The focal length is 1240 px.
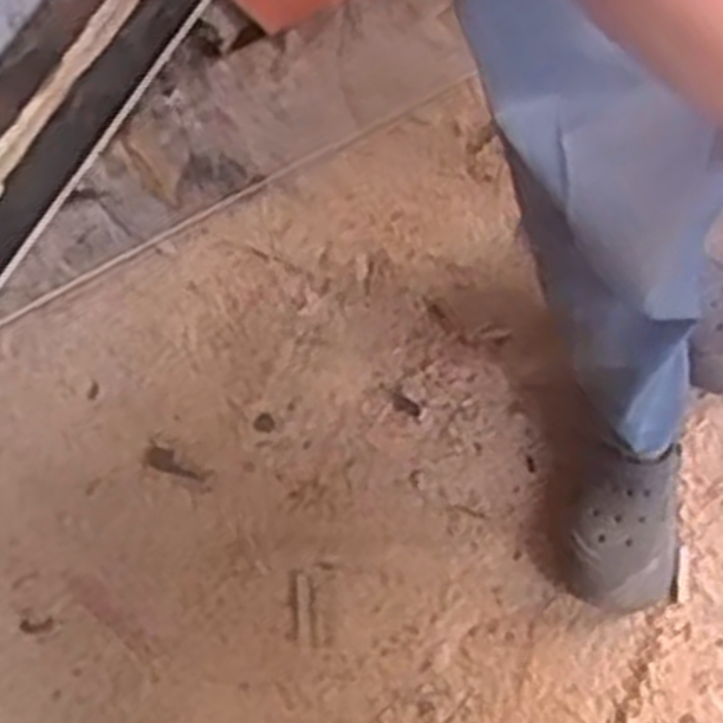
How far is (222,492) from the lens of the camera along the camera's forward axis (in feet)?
4.78

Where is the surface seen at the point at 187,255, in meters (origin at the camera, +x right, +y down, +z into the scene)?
(-0.215, -0.130, 1.572)

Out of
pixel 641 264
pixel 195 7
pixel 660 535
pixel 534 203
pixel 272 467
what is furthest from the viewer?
pixel 195 7

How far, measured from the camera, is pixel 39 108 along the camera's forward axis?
1575 millimetres

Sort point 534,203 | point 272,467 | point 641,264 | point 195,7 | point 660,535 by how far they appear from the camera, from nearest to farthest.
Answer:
point 641,264
point 534,203
point 660,535
point 272,467
point 195,7

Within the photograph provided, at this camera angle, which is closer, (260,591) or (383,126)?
(260,591)

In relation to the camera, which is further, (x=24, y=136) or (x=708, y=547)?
(x=24, y=136)

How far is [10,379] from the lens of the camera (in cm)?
156.1

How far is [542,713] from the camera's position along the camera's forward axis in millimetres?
1314

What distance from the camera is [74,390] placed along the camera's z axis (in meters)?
1.54

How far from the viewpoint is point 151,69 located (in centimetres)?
159.1

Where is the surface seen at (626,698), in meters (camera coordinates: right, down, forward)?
(0.285, 0.362, 1.300)

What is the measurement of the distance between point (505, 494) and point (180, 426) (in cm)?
39.8

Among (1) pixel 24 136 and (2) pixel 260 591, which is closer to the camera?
(2) pixel 260 591

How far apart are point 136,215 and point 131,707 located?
592mm

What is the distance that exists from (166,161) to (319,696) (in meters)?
0.68

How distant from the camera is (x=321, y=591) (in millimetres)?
1385

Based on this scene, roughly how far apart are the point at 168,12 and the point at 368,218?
36.1 cm

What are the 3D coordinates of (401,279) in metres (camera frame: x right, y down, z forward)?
(0.049, -0.099, 1.512)

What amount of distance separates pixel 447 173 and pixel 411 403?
0.30 metres

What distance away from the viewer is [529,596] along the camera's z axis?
1.36 m

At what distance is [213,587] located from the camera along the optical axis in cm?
141.4

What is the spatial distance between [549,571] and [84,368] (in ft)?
2.03
